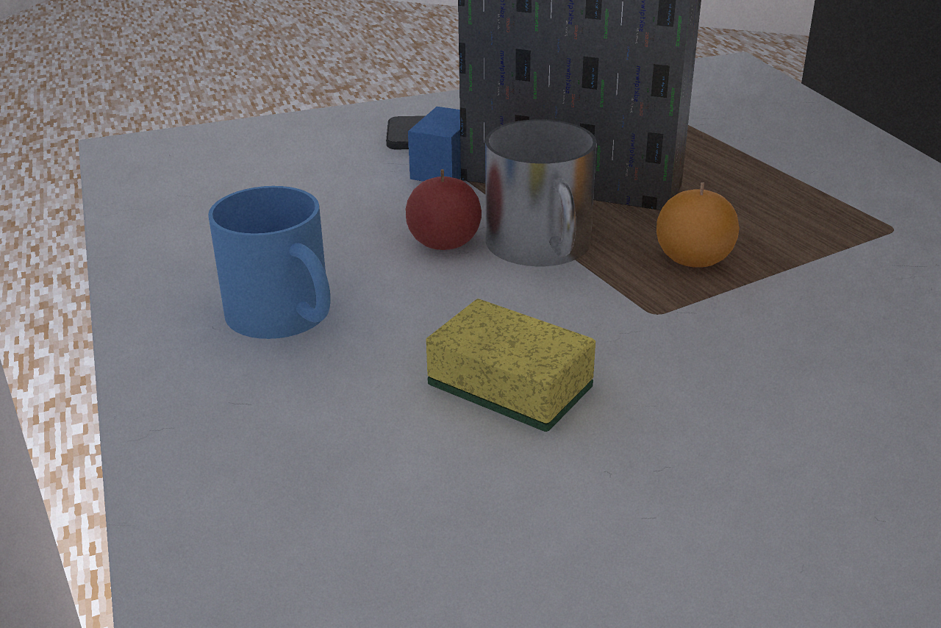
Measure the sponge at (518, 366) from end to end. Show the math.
Physical size ≈ 11.1 cm
Edges: (429, 335), (586, 391)
Size in pixels = √((586 - 429)² + (391 - 335)²) = 167 px
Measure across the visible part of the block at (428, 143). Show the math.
Physical size ≈ 4.8 cm
Edges: (409, 144), (459, 143)
Size in pixels = √((459 - 409)² + (144 - 143)²) = 50 px
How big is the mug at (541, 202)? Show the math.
Physical size ≈ 12.7 cm
Edges: (541, 119), (541, 265)
Size in pixels = 265 - 119 = 146 px
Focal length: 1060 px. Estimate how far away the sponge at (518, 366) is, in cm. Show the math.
Depth = focal length × physical size / size in pixels = 1060 × 11.1 / 167 = 70.5 cm
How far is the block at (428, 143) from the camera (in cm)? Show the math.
Depth = focal length × physical size / size in pixels = 1060 × 4.8 / 50 = 101.8 cm
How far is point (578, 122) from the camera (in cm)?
92.6
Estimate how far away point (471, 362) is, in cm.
68.8
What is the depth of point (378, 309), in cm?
80.8
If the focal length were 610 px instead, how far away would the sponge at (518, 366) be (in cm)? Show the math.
Depth = focal length × physical size / size in pixels = 610 × 11.1 / 167 = 40.5 cm
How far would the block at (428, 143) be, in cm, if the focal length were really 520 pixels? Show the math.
Depth = focal length × physical size / size in pixels = 520 × 4.8 / 50 = 49.9 cm
